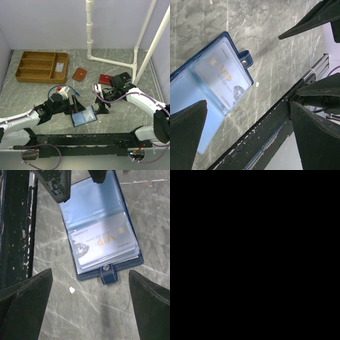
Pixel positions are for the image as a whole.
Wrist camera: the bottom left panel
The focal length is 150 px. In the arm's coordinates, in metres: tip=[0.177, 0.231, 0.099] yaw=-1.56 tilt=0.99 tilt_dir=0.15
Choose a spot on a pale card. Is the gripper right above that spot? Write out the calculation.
Pale card: pixel (103, 246)
Going straight down, the gripper lands at: (102, 272)
Error right in the image ≈ 0.002 m
Error up in the image ≈ 0.038 m
Image right, in the arm's axes = (cos(yaw), sin(yaw)) = (cos(-1.56), sin(-1.56)) = (0.011, -1.000)
Image up, in the arm's axes = (-sin(yaw), cos(yaw)) = (1.000, 0.011)
Move = error right * image right + error up * image up = 0.002 * (0.011, -1.000) + 0.038 * (1.000, 0.011) = (0.038, -0.002) m
Target = tip + move = (0.177, 0.231) + (0.038, -0.002) = (0.215, 0.229) m
Distance to move = sqrt(0.038^2 + (-0.002)^2) = 0.038 m
Lined up (within 0.02 m)? 0.038 >= 0.02, so no
